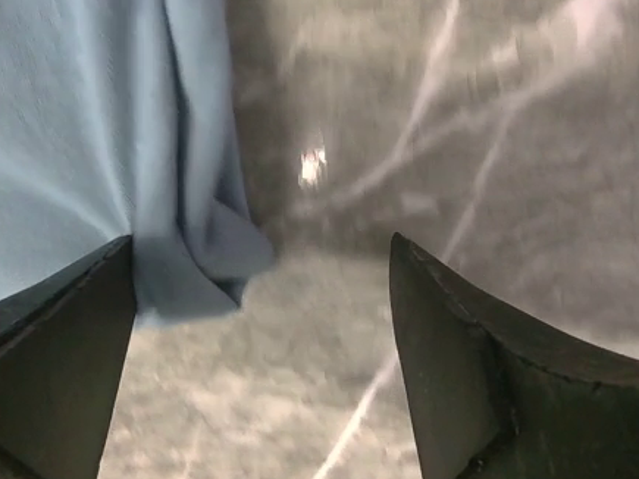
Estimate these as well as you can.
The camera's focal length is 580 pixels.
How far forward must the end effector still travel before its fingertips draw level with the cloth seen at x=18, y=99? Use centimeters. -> 3
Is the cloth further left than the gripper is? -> yes
